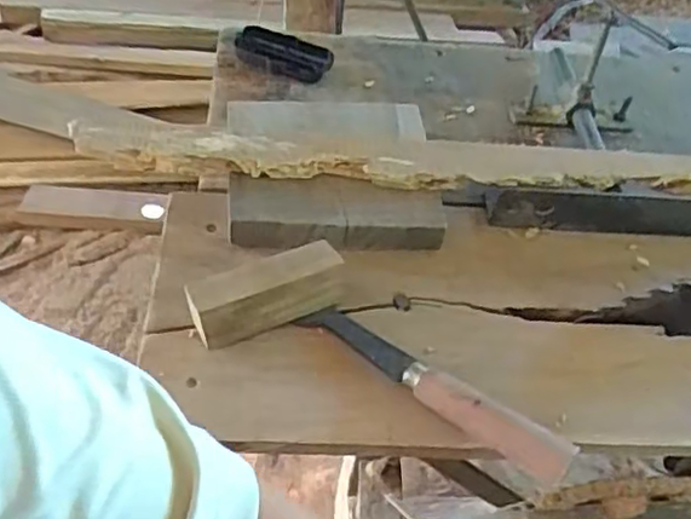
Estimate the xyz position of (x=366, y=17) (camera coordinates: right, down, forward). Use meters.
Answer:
(0.075, -0.877, 2.713)

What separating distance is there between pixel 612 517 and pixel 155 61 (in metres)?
1.889

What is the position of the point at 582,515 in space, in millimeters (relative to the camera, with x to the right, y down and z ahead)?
(199, 215, 627)

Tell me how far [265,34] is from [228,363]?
1.439 feet

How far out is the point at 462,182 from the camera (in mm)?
697

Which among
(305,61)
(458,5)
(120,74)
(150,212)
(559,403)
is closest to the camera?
(559,403)

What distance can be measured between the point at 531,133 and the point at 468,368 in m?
0.340

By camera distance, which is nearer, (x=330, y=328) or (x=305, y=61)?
(x=330, y=328)

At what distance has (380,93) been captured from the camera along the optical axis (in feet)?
2.831

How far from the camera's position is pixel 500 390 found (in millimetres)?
606

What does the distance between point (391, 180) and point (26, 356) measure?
1.595 ft

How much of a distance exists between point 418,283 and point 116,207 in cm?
138.6

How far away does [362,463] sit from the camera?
713 millimetres

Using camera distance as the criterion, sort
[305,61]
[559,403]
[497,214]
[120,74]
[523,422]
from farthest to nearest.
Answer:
[120,74] → [305,61] → [497,214] → [559,403] → [523,422]

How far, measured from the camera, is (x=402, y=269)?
680mm

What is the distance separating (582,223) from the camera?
0.723 metres

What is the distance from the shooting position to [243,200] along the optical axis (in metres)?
0.692

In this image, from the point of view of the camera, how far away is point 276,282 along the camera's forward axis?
59.3 cm

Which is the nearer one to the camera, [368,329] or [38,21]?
[368,329]

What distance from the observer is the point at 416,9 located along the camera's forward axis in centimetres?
254.8

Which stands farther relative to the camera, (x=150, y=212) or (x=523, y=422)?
(x=150, y=212)

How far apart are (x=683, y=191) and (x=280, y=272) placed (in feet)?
1.319

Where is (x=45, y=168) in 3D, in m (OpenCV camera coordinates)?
(-0.769, -0.233, 1.917)
